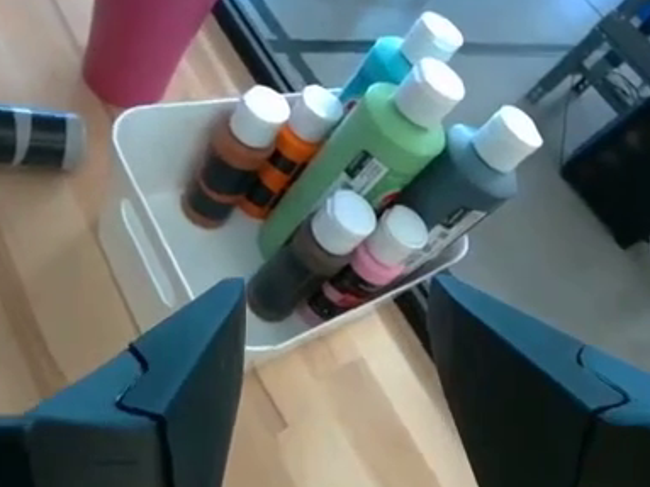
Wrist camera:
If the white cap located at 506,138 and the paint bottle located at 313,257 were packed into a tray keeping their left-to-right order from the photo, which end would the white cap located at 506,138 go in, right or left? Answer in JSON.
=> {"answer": "right"}
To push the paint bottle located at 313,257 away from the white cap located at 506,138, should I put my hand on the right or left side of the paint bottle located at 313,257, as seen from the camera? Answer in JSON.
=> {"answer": "right"}
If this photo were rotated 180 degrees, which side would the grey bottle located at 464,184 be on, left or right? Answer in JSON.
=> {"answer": "left"}
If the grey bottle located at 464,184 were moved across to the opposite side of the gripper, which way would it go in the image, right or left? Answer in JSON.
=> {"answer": "left"}
